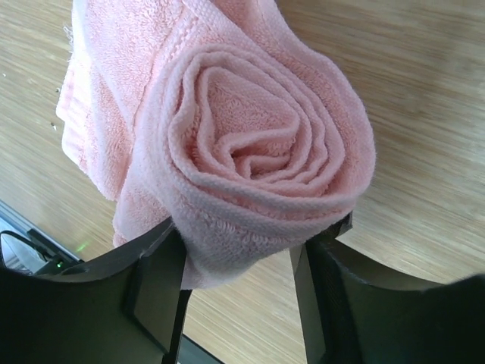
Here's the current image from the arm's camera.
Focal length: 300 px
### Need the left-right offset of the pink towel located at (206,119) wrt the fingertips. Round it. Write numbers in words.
one centimetre to the left

